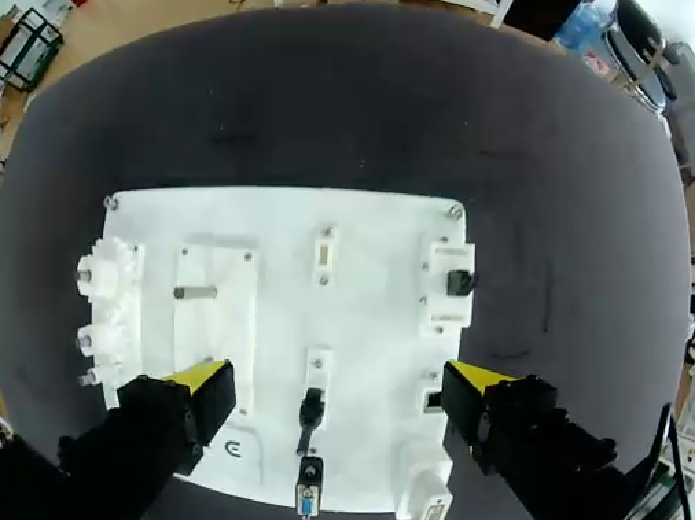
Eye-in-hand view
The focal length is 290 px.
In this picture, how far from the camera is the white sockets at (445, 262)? around 16.8 centimetres
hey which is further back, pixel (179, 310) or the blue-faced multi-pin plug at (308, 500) pixel (179, 310)
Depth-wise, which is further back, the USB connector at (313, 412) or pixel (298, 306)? pixel (298, 306)
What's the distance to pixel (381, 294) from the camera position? around 18.7 centimetres
